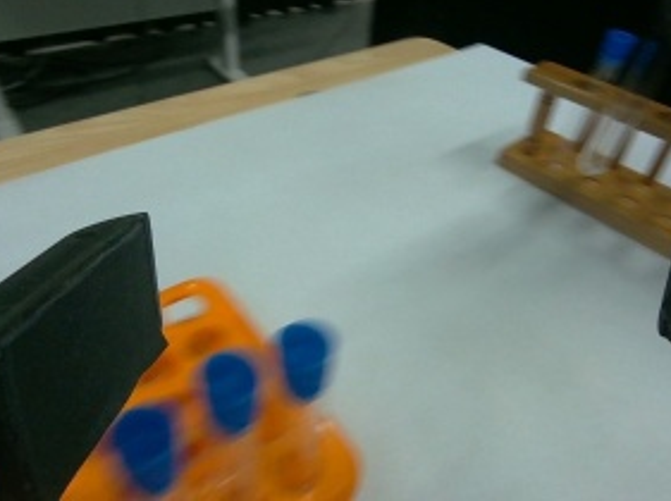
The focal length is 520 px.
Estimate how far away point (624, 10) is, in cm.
98.6
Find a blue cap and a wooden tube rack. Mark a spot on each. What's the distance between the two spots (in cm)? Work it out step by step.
Blue cap: at (144, 435), depth ≈ 11.6 cm
Wooden tube rack: at (622, 196), depth ≈ 39.4 cm
Difference across the image ≈ 25.6 cm
Depth difference = 39.4 − 11.6 = 27.8 cm
Total distance = √(difference across the image² + depth difference²) = √(25.6² + 27.8²) = 37.8 cm
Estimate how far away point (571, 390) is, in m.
0.272
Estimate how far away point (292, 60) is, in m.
2.056
